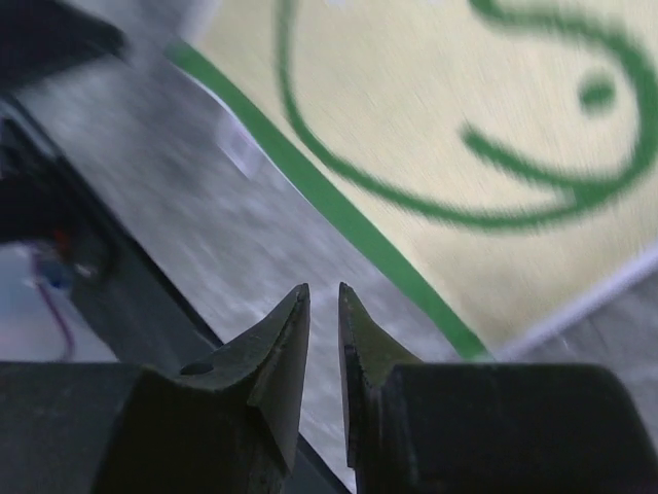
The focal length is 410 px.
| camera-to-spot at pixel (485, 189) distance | 16.9 centimetres |
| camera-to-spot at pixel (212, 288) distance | 29.5 centimetres |
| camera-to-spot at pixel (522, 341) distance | 17.8 centimetres |
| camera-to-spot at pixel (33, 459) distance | 3.0 centimetres |
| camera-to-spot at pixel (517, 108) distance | 15.5 centimetres |
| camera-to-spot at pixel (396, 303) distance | 21.4 centimetres |
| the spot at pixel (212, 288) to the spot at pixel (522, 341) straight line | 21.0 centimetres |
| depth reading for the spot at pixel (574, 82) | 14.3 centimetres |
